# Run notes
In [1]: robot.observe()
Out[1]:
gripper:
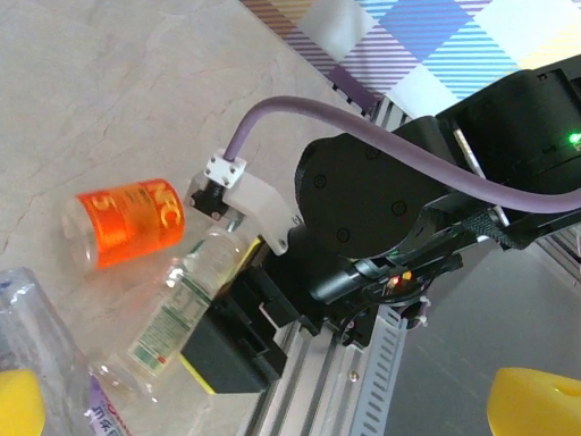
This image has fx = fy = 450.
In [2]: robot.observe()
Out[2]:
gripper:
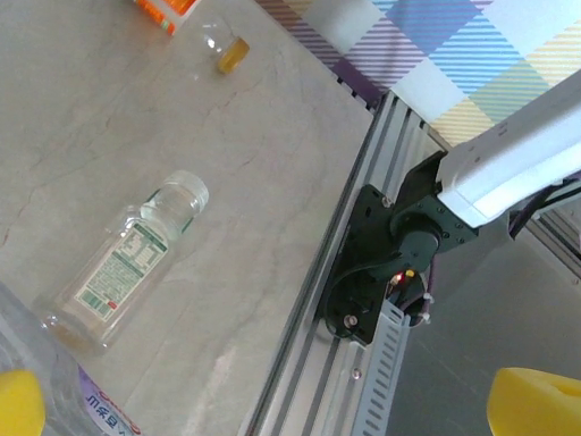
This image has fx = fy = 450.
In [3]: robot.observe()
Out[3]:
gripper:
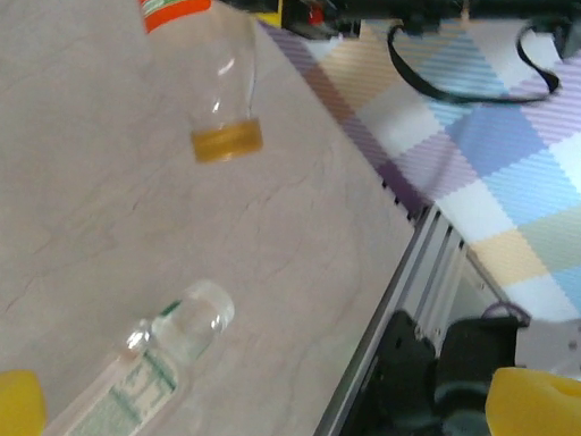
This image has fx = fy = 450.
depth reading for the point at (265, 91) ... 514 mm.
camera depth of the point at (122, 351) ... 302 mm.
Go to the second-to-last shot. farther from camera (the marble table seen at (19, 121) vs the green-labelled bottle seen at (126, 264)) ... The marble table.
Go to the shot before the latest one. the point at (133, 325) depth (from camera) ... 341 mm.
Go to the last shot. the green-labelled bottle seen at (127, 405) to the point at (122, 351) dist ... 72 mm.
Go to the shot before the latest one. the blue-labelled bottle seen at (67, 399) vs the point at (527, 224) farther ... The point at (527, 224).
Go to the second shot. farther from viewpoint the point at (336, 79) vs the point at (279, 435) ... The point at (336, 79).
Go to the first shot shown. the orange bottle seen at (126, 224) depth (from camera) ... 317 mm.
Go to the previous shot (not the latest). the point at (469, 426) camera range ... 513 mm.
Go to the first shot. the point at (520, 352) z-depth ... 636 mm.
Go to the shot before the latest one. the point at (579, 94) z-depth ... 310 mm.
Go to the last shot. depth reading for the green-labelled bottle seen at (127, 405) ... 236 mm.
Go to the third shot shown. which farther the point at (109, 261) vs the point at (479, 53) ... The point at (479, 53).
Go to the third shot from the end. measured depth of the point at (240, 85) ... 539 mm.
